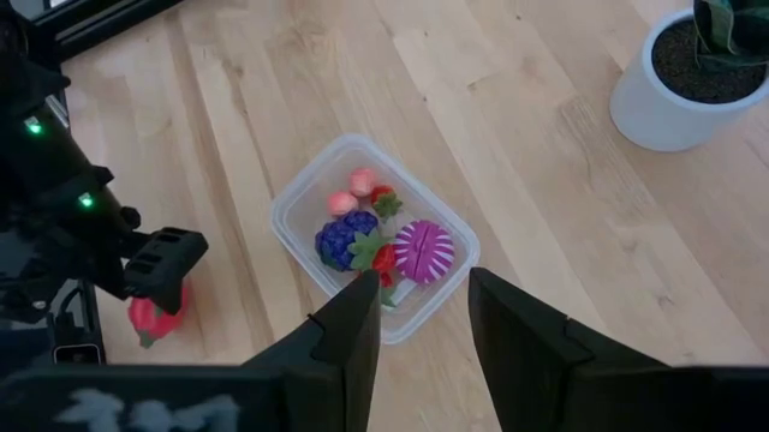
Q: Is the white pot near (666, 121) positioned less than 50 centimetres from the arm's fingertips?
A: Yes.
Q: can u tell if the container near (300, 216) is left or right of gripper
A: Left.
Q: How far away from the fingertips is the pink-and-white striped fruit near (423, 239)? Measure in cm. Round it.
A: Looks like 22 centimetres.
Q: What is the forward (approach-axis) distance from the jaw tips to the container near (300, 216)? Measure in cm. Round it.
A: Around 28 centimetres to go.
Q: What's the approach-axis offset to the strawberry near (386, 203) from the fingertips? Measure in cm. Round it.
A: That'd be 26 centimetres.
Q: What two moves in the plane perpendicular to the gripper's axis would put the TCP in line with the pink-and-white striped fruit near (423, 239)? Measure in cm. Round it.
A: Move 2 centimetres right and 8 centimetres down.
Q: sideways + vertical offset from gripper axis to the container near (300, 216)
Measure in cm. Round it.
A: The gripper should go 10 centimetres left and 9 centimetres down.
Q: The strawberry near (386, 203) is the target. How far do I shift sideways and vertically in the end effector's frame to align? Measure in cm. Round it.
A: Move 1 centimetre left and 6 centimetres down.
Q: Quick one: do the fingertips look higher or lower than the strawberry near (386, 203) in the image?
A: The fingertips are lower in the image.
